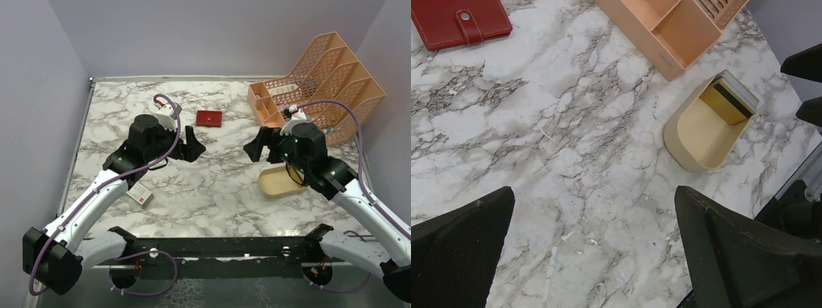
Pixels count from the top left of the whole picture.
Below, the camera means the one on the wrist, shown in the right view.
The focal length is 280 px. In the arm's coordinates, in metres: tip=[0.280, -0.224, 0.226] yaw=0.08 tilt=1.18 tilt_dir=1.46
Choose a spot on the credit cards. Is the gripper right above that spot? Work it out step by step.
Credit cards: pixel (731, 97)
Going straight down, the gripper lands at: (527, 216)
Offset right in the picture ≈ 0.310 m
Offset up in the picture ≈ 0.196 m
Picture right, in the arm's axes = (cos(yaw), sin(yaw)) = (cos(0.08), sin(0.08)) = (0.997, 0.080)
Picture up, in the arm's axes = (-sin(yaw), cos(yaw)) = (-0.080, 0.997)
Move = offset right · picture right + offset up · picture up = 0.310 · (0.997, 0.080) + 0.196 · (-0.080, 0.997) = (0.293, 0.220) m
Goal = tip + move = (0.280, -0.224) + (0.293, 0.220) = (0.573, -0.004) m
Length of the move = √(0.293² + 0.220²) = 0.366 m
Lined up (within 0.02 m)? 0.366 ≥ 0.02, so no
